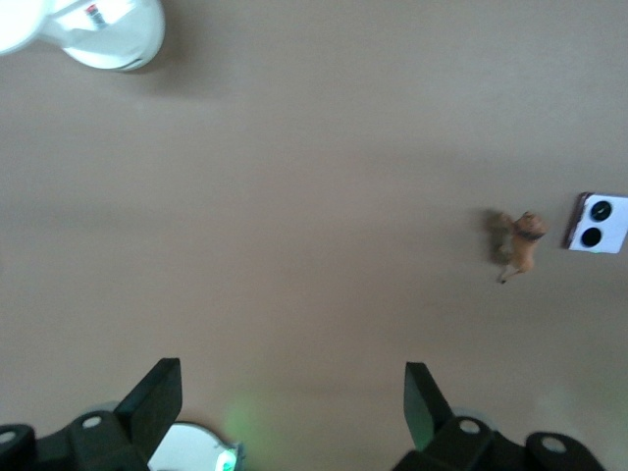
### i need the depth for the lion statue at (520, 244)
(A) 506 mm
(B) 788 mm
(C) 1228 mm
A

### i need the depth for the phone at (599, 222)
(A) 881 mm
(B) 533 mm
B

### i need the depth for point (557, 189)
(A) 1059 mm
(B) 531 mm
B

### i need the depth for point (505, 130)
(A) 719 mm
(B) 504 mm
B

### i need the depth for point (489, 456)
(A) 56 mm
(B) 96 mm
B

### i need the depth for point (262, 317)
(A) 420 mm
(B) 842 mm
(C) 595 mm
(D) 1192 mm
C

